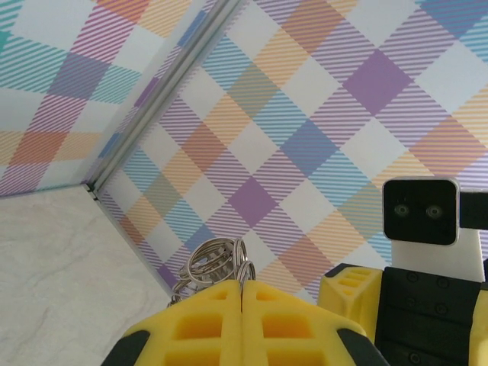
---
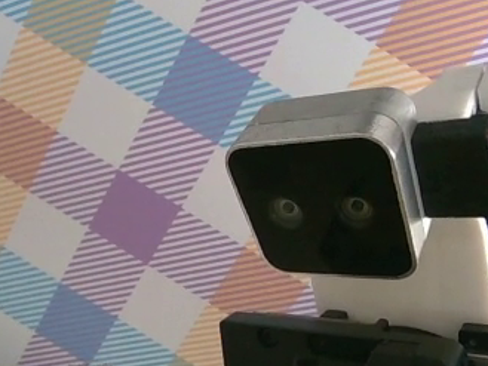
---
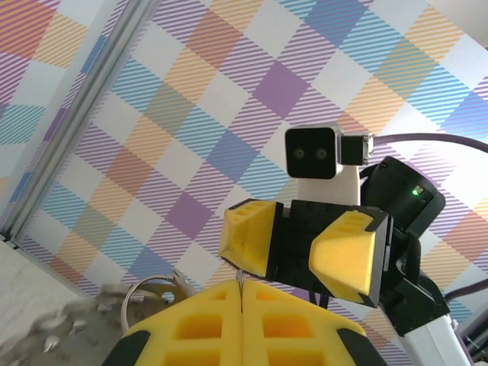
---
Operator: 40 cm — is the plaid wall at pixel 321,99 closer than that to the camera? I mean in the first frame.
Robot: no
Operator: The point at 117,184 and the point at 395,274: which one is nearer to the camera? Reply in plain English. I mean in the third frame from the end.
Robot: The point at 395,274 is closer.
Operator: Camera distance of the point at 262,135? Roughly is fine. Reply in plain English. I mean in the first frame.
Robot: Approximately 66 cm.
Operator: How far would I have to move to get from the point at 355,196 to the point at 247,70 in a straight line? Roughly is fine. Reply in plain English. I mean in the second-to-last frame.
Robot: Just about 53 cm.
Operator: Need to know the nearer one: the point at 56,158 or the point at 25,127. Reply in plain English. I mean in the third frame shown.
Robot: The point at 25,127 is nearer the lens.
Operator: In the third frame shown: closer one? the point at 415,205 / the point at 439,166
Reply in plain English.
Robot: Going with the point at 415,205.
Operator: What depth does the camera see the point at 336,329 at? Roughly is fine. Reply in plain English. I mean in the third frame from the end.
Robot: I'd estimate 6 cm.
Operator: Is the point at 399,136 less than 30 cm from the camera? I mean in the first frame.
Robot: no
